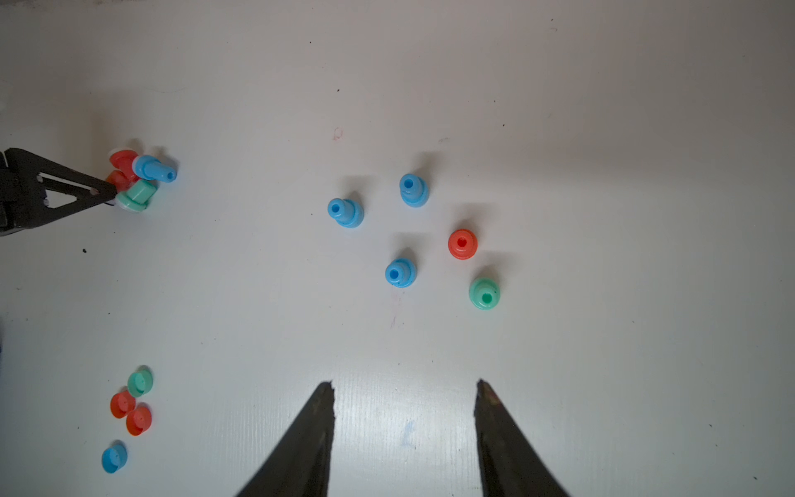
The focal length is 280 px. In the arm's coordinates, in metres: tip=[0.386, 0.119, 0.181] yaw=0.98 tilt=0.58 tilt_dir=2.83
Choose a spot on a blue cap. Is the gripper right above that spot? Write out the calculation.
Blue cap: at (401, 271)
Spot straight below the gripper: (438, 319)
Gap right in the image ~ -0.029 m
Gap up in the image ~ 0.042 m
Image right, in the arm's axes = (cos(yaw), sin(yaw)) = (cos(0.98), sin(0.98)) = (0.557, 0.830)
Image up, in the arm's axes = (-sin(yaw), cos(yaw)) = (-0.830, 0.557)
Move = gap right * image right + gap up * image up = -0.029 * (0.557, 0.830) + 0.042 * (-0.830, 0.557) = (-0.051, -0.001) m
Target = tip + move = (0.386, 0.119) + (-0.051, -0.001) = (0.335, 0.118) m
Distance to move = sqrt((-0.051)**2 + (-0.001)**2) = 0.051 m
Lined up (within 0.02 m)? 0.051 >= 0.02, so no
